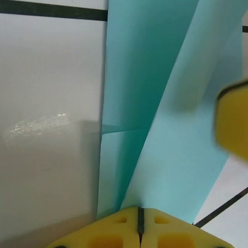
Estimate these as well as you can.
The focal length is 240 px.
**Question:** Sideways distance, fingertips to the folded paper at x=168, y=108 (m)?
**Answer:** 0.012 to the right

**Question:** Tell me whether the folded paper at x=168, y=108 is above or below the gripper axis in the wrist view, and how far. In m, please.
**Answer:** 0.035 up

**Question:** Along the approach direction, how far must the gripper still advance to reach the folded paper at x=168, y=108 (m)? Leave out the unit.
**Answer:** 0.031

